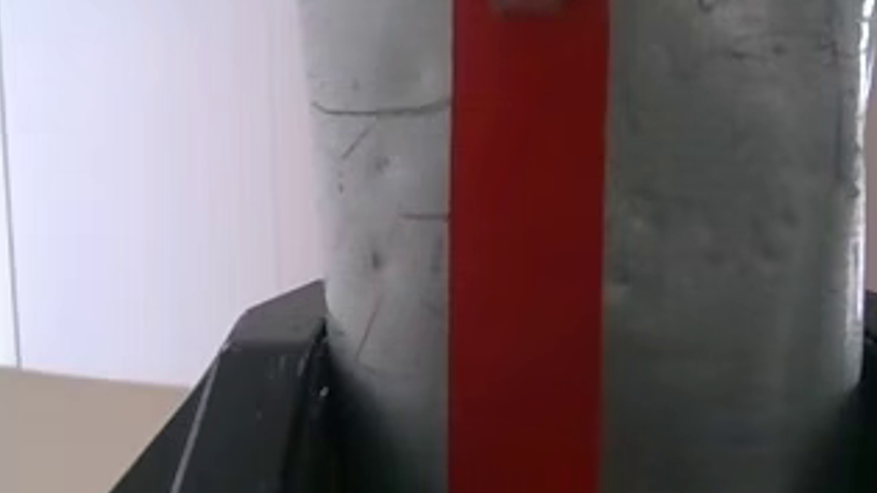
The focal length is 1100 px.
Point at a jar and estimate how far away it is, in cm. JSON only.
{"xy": [577, 277], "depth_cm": 6.6}
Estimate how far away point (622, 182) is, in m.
0.065
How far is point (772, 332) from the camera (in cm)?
6.8
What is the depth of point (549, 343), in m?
0.066
